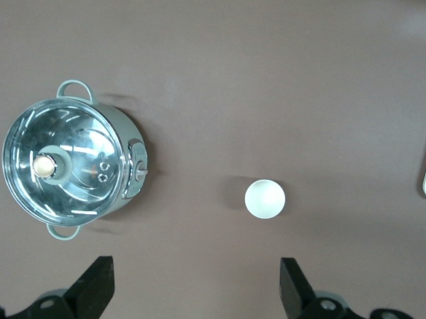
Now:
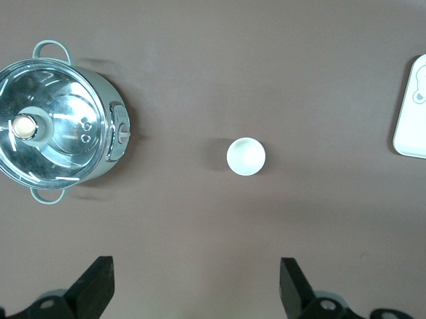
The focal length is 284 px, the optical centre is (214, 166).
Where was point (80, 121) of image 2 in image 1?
[99, 155]
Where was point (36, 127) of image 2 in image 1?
[55, 166]
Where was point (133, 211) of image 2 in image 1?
[147, 246]
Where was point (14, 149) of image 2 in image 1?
[34, 186]
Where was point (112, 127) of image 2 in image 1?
[130, 162]
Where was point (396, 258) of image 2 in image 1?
out of view
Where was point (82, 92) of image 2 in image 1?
[102, 128]
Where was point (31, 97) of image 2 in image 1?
[52, 133]
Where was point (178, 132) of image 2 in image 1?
[195, 169]
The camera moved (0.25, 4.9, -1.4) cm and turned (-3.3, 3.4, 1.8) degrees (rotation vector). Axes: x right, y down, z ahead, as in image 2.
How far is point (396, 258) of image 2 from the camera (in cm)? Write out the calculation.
Match in image 1: out of view, so can't triangulate
Depth ≈ 68.1 cm
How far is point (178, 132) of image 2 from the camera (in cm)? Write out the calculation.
Match in image 1: (195, 169)
Lens distortion: small
Corrected for the turn = (195, 169) rotated by (3.3, -3.4, -1.8) degrees = (178, 153)
Parallax in y = 153 - 132 = 21 px
Pixels from centre = 153 - 166 = -13 px
Depth = (focal length × move down - pixels from centre × move ahead) / parallax = (284 × 4.9 - (-13) × (-1.4)) / 21 = (1391.6 - 18.2) / 21 = 1373.4 / 21 = 65.4 cm
